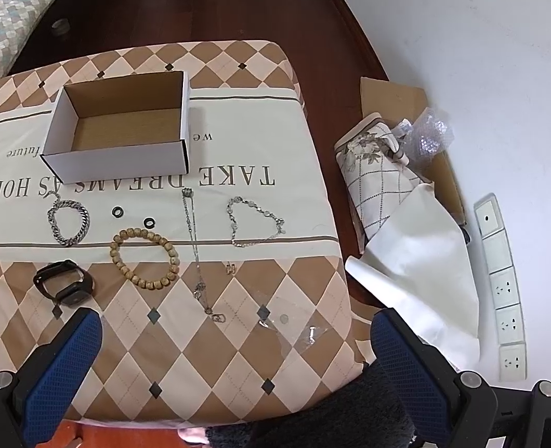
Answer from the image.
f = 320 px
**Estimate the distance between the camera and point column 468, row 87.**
69.2 centimeters

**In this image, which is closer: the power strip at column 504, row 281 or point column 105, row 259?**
point column 105, row 259

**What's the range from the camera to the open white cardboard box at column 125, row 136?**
39.8 centimeters

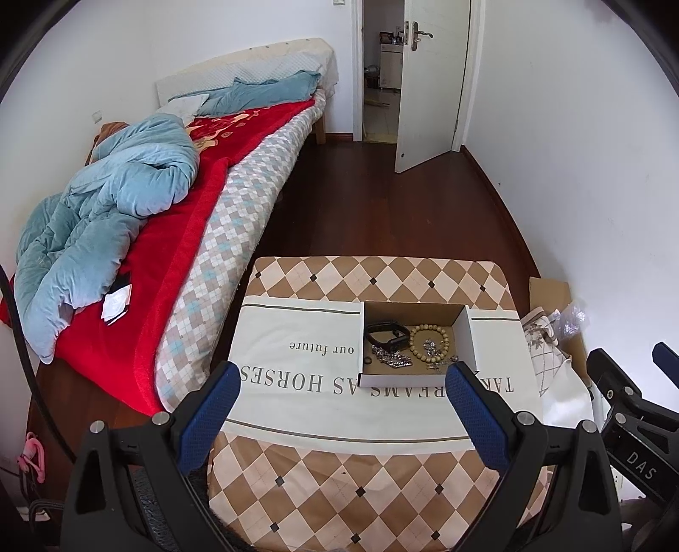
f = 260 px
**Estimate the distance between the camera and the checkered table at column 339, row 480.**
30.6 centimeters

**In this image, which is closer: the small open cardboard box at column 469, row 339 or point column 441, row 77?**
the small open cardboard box at column 469, row 339

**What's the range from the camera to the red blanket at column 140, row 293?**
44.1 centimeters

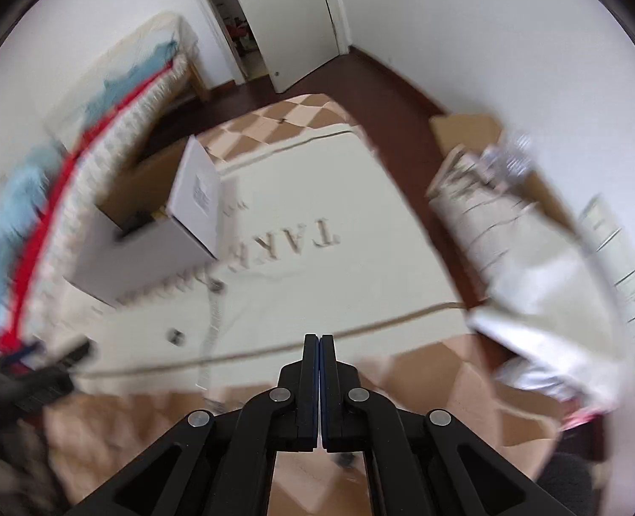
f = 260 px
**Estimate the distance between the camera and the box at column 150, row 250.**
19.3 centimeters

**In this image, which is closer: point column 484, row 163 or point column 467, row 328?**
point column 467, row 328

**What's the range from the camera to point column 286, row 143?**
30.0 centimeters

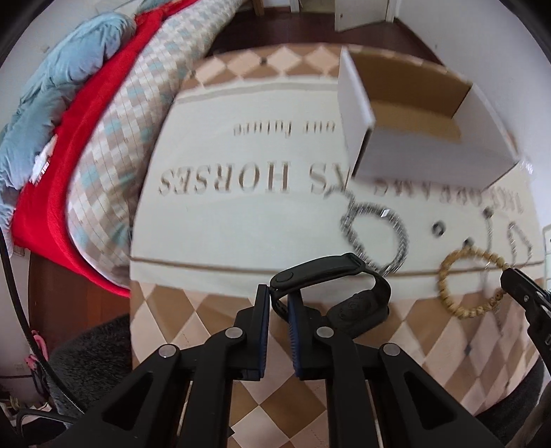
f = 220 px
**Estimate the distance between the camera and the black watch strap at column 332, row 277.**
12.2 centimeters

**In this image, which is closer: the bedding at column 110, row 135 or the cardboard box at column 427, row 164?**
the cardboard box

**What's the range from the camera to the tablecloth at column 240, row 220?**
19.0 centimeters

